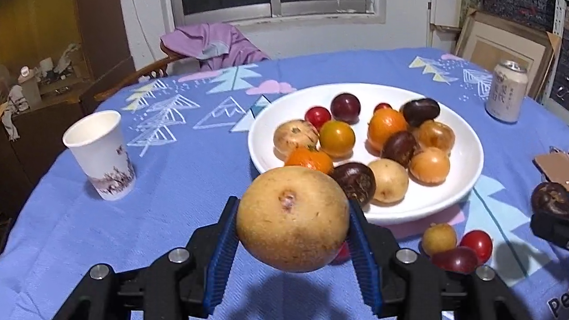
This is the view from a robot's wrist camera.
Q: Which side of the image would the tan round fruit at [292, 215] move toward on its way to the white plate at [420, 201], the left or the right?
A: right
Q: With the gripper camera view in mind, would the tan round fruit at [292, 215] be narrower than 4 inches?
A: yes
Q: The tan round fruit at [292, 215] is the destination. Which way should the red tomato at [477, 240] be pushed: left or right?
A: left
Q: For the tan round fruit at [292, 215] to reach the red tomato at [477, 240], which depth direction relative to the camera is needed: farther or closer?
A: farther
